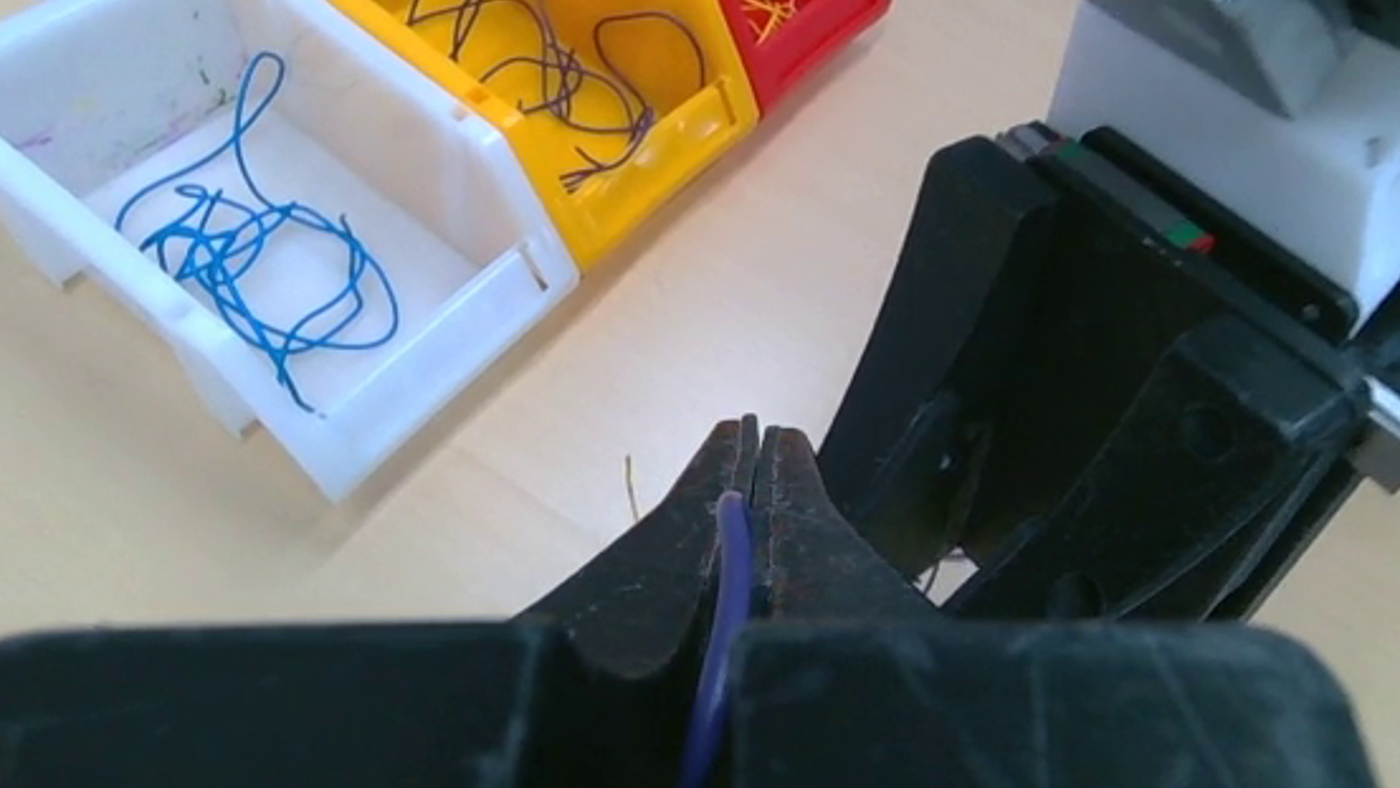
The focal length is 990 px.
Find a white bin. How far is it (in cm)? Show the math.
Position in the image: (115, 79)
Edges: (39, 8), (475, 375)
Apparent span = √((475 - 39)² + (375 - 8)²) = 570 px
Real span ≈ 18.5 cm
Distance from the camera = focal length · real span / apparent span = 990 · 18.5 / 570 = 32.1 cm
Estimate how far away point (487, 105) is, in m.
0.349
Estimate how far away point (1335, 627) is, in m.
0.425
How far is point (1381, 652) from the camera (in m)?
0.425
